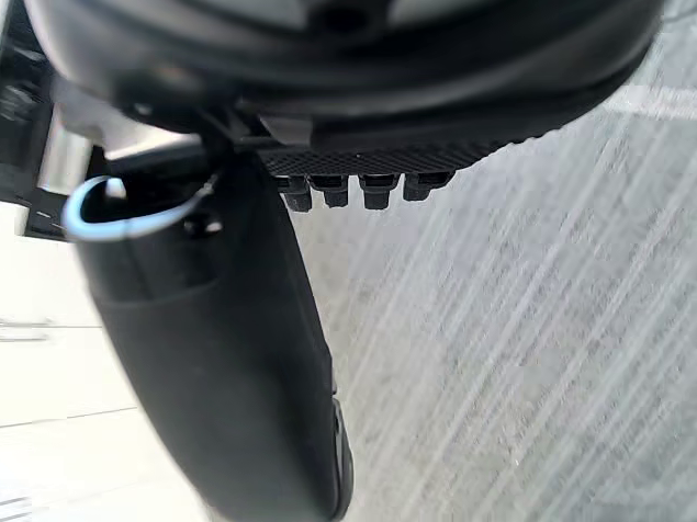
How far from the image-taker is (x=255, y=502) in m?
0.07

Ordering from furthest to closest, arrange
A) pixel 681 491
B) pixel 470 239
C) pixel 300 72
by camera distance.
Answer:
pixel 470 239 > pixel 681 491 > pixel 300 72

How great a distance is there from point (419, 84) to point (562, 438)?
669mm

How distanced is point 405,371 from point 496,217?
38.2cm

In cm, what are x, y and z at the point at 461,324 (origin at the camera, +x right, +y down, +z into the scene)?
(22.9, 12.8, 67.2)

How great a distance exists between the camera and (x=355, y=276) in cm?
88.3

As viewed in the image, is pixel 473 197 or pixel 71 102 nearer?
pixel 71 102

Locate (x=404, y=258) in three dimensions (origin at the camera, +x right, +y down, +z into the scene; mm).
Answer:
(132, -7, 786)

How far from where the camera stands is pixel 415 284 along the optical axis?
75.7 centimetres

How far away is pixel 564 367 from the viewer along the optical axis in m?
0.54

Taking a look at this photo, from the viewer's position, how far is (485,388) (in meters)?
0.62

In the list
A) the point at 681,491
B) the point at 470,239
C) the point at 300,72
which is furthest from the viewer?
the point at 470,239

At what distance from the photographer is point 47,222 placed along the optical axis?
79.2cm

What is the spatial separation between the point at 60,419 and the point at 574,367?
168.5cm

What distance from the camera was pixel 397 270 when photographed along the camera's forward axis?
794 mm

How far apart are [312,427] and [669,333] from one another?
24.37 inches

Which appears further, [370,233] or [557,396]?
[370,233]

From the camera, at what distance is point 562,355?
1.799 ft

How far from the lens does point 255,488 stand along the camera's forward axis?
0.207 feet

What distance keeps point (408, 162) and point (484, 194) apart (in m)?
0.66

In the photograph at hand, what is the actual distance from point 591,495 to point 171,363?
2.265 feet

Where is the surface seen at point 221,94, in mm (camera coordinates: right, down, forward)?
(-18, -24, 48)
